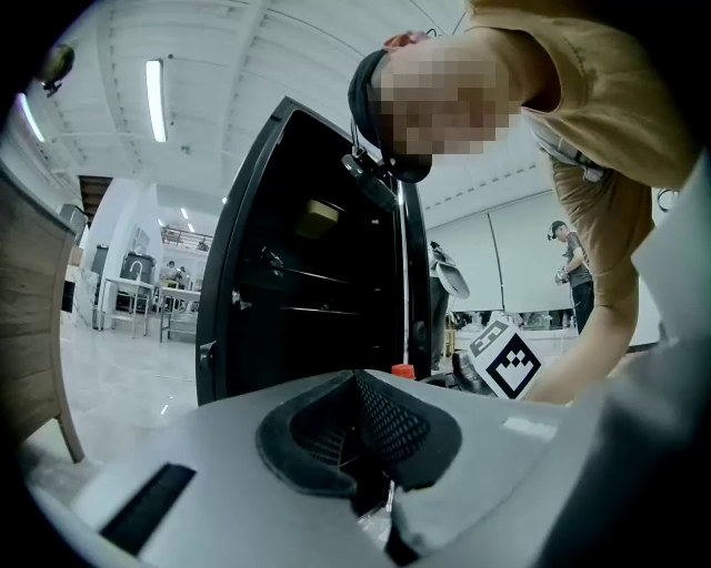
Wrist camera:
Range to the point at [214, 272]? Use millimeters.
Looks like 183mm.

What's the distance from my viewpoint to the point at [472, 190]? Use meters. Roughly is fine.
Looks like 2.88m.

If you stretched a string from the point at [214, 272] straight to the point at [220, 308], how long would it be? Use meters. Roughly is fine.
Roughly 0.05m.

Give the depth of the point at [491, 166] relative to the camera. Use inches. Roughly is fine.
It's 86in away.

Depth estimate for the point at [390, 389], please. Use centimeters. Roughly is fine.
Around 7cm.

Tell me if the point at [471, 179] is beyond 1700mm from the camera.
yep

